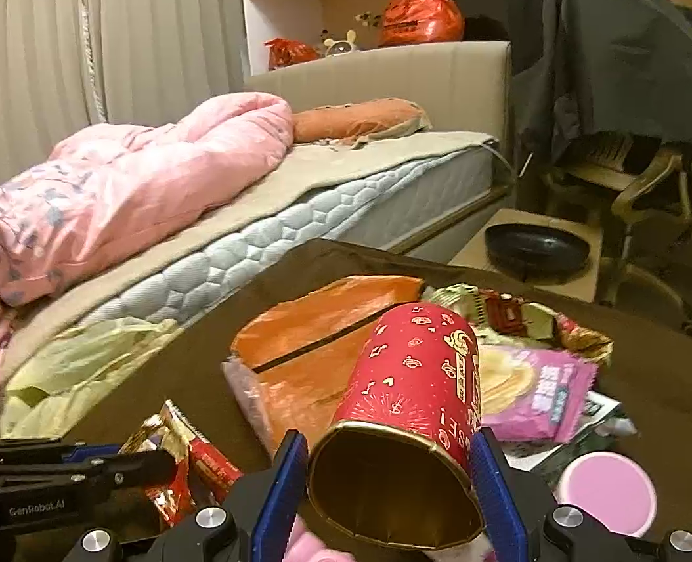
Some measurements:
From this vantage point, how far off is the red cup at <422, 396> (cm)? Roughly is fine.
12 centimetres
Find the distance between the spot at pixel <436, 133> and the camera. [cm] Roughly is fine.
124 centimetres
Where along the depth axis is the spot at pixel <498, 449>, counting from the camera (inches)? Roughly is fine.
4 inches
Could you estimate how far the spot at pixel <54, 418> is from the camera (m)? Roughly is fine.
0.28 metres
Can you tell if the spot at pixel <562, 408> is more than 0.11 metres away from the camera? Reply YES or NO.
YES
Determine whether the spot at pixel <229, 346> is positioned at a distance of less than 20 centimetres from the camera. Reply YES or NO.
NO
